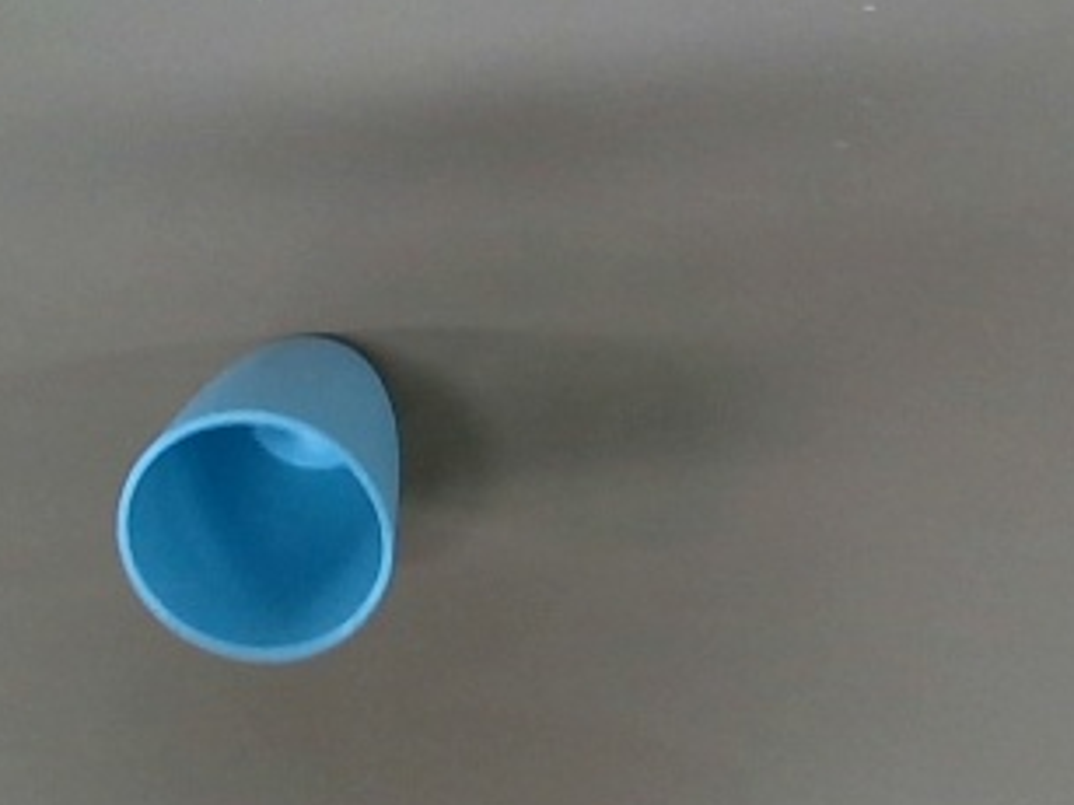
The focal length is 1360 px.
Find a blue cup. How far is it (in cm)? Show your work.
Pixel: (260, 505)
Opposite edges: (258, 351), (258, 659)
Size in pixels = 659 - 351 = 308 px
Real size ≈ 9.7 cm
Distance = focal length * real size / size in pixels = 1360 * 9.7 / 308 = 42.8 cm
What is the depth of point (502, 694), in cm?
52.1
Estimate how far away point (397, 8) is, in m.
0.42
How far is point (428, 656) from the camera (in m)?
0.52
